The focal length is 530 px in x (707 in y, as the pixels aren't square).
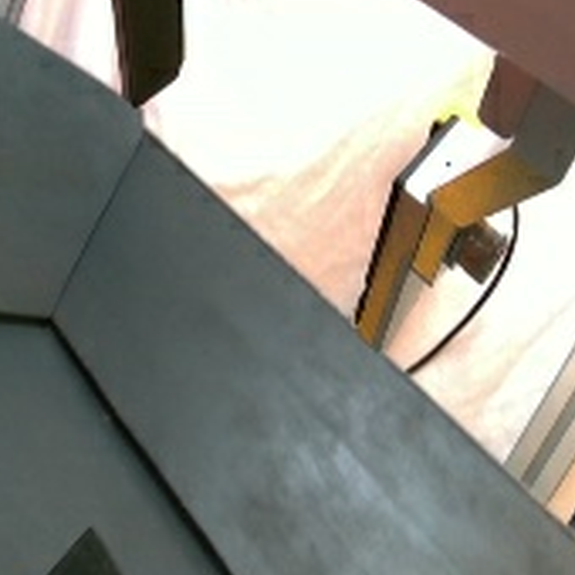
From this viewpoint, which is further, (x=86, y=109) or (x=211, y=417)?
(x=86, y=109)

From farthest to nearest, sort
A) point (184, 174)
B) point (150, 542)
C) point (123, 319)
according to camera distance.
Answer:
point (184, 174), point (123, 319), point (150, 542)

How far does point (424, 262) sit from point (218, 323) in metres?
0.39

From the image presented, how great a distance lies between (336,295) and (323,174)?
10.4 cm

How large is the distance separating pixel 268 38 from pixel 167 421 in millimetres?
400

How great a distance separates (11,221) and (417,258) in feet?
1.39

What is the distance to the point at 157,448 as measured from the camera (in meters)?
0.41

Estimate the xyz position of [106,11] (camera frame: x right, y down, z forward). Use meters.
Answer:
(-0.281, -0.322, 0.793)

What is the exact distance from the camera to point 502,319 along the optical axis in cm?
54.1

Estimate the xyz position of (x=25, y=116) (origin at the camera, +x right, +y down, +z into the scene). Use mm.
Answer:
(-242, -119, 462)

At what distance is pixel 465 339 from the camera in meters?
0.55

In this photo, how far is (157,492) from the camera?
15.90 inches

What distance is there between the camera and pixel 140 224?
53.7 cm

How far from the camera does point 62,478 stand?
1.128 ft

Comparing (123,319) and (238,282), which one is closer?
(123,319)

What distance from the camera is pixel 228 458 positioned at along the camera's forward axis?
41.7cm

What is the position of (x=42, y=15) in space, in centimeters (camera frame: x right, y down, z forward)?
(-41.9, -35.2, 86.0)

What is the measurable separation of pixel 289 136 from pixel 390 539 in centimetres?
35.9

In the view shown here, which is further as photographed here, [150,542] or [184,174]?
[184,174]

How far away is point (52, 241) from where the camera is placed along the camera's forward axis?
477mm

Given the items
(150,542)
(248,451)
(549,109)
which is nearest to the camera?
(549,109)

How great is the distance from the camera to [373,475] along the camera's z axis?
425 millimetres

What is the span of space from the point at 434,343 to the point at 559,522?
17.8 centimetres
